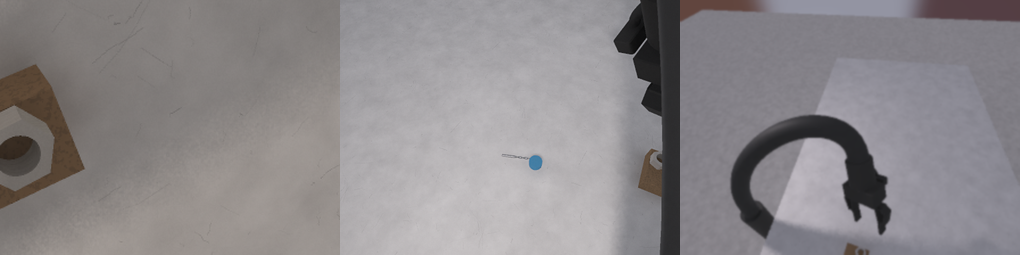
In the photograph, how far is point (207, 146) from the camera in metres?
0.379

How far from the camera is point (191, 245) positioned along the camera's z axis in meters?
0.409

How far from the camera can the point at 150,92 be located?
1.130ft

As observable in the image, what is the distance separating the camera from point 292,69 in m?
0.382

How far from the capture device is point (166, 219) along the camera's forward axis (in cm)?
39.0
